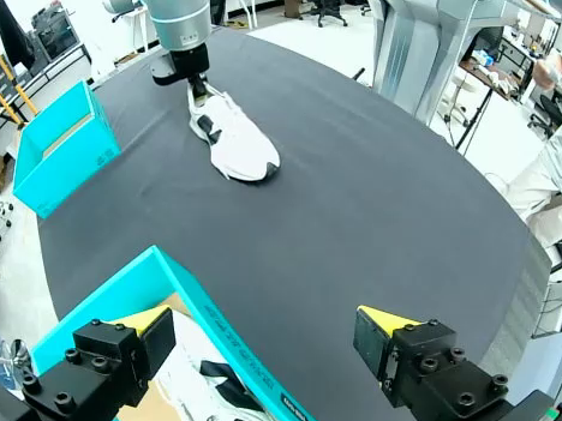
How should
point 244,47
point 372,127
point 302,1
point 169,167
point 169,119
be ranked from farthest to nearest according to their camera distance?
point 302,1
point 244,47
point 169,119
point 372,127
point 169,167

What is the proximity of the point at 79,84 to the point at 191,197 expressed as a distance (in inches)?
25.72

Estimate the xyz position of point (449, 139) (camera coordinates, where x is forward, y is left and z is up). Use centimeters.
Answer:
(152.3, -125.4, 52.4)

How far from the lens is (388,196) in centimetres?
47.0

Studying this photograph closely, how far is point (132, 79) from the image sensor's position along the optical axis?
76.1 cm

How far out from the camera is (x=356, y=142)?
0.539 m

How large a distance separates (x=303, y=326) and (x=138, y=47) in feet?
11.458

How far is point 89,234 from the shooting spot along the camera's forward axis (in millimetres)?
441

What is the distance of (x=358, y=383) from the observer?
30.9 centimetres

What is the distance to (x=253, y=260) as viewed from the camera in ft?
1.355

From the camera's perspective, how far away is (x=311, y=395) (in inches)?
11.99

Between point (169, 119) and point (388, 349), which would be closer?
point (388, 349)

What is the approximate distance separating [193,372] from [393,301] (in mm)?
319

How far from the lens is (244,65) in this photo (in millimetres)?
727

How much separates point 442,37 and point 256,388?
3.398ft

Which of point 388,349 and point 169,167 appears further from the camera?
point 169,167

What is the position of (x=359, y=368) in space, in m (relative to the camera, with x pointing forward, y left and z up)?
(0.321, -0.124, -0.241)

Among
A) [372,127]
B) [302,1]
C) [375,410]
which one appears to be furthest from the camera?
[302,1]

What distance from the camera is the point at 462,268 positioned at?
0.390m

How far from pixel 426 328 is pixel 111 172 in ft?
2.198

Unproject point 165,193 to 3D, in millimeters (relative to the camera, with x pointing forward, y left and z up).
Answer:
(484, 238, 36)

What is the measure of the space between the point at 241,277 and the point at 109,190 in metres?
0.386

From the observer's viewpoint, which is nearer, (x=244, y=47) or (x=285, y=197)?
(x=285, y=197)
